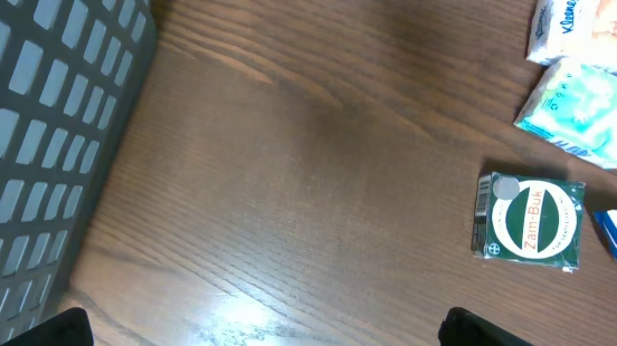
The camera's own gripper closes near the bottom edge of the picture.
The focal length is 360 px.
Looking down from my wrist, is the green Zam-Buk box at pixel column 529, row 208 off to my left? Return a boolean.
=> false
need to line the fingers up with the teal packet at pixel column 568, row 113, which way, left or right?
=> right
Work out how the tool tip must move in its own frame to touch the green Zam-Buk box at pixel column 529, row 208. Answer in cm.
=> right by 19.1 cm, down by 4.5 cm, forward by 15.8 cm
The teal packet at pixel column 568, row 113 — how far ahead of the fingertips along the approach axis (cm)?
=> 18.4 cm
